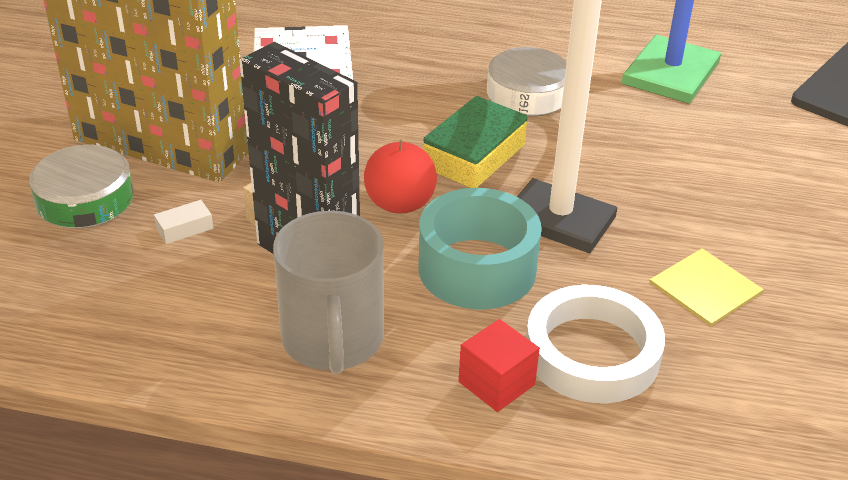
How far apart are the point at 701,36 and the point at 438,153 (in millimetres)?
404

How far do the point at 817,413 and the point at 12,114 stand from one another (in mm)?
790

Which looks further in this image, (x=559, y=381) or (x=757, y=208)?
(x=757, y=208)

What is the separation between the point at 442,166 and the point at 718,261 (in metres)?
0.261

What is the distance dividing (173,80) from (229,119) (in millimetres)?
64

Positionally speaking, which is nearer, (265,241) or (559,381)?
(559,381)

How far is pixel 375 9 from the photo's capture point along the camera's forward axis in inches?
50.15

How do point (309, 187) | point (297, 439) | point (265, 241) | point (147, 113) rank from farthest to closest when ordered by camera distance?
point (147, 113)
point (265, 241)
point (309, 187)
point (297, 439)

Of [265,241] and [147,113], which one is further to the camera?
[147,113]

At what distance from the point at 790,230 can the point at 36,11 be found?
0.848m

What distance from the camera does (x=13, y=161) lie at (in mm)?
1032

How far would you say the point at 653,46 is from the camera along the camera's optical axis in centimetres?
119.2

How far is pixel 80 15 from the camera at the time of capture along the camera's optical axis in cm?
95.8

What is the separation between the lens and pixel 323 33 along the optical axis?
1.115m

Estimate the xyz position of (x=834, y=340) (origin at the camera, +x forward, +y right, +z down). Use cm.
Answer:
(87.3, 32.4, 7.9)

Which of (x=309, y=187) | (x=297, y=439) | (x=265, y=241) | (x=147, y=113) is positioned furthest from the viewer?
(x=147, y=113)

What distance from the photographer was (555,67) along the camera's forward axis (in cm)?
111.6

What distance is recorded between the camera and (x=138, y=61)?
0.963m

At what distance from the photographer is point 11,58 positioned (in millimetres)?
1174

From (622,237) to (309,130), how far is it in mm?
308

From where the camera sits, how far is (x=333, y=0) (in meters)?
1.288

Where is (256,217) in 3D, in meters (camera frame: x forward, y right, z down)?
(0.926, -0.140, -0.019)

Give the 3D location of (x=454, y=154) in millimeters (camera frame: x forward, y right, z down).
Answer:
(1003, 28, -77)
